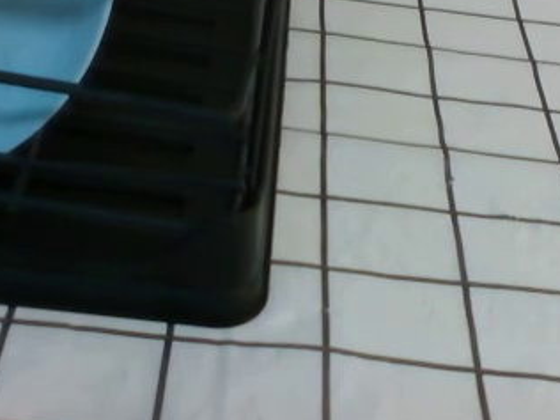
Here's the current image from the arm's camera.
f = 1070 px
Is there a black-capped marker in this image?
no
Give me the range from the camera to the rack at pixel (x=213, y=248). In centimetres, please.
37.0cm
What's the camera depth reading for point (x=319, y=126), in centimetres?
46.6cm
